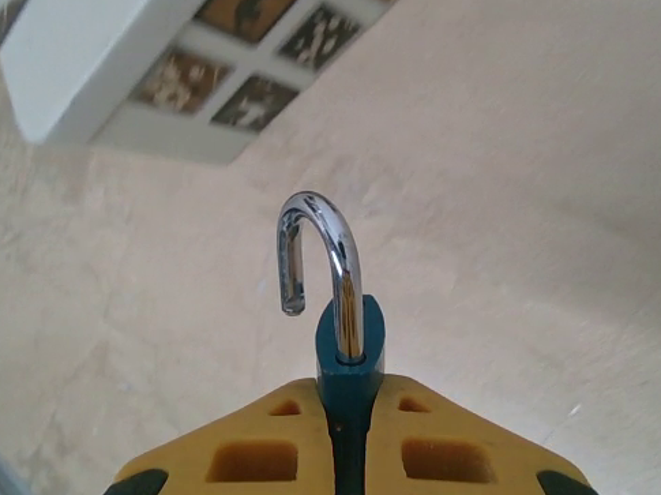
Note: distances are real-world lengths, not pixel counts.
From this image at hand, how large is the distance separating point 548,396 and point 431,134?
3.65 inches

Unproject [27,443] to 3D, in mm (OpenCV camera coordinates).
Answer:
(-186, 120, 343)

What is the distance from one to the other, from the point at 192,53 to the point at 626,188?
138 mm

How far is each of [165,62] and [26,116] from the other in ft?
0.18

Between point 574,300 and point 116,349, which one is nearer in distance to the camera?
point 574,300

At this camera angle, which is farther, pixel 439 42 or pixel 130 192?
pixel 130 192

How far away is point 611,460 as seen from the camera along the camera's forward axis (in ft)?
0.50

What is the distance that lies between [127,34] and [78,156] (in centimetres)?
18.8

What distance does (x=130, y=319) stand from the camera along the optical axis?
284 mm

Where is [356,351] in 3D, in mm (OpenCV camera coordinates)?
(4, 15, 82)

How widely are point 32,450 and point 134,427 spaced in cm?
10.6

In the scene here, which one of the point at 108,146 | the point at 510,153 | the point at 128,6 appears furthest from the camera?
the point at 108,146

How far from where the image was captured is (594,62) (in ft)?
0.50

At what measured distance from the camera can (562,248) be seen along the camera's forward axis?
6.29 inches

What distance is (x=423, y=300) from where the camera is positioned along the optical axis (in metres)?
0.19

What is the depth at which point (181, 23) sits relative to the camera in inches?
6.14

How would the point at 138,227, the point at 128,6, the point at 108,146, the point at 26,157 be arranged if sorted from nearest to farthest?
the point at 128,6 < the point at 108,146 < the point at 138,227 < the point at 26,157

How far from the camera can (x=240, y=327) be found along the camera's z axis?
23.8cm

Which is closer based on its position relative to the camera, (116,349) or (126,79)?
(126,79)

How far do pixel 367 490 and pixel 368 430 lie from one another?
0.065 ft

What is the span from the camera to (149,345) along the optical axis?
10.82 inches

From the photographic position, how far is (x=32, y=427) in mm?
340

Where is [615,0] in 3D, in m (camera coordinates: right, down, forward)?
(0.084, -0.073, 0.150)
